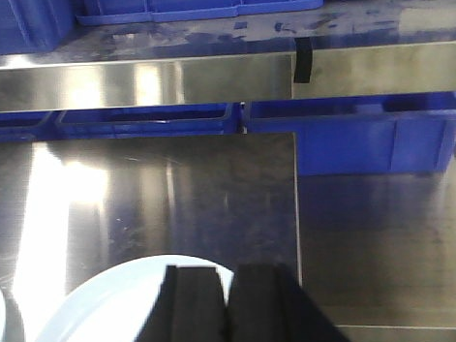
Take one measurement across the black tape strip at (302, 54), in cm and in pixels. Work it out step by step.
Real size ≈ 5.1 cm
Opposite edges: (302, 83), (303, 37)
Size in pixels = √((303 - 302)² + (83 - 37)²) = 46 px
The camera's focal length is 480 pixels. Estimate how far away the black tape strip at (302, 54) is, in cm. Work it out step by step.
Distance = focal length × real size / size in pixels = 480 × 5.1 / 46 = 53.2 cm
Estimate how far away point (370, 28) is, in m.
0.547
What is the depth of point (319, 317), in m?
0.092
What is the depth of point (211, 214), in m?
0.471
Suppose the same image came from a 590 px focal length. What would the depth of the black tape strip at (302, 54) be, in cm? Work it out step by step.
Distance = focal length × real size / size in pixels = 590 × 5.1 / 46 = 65.4 cm
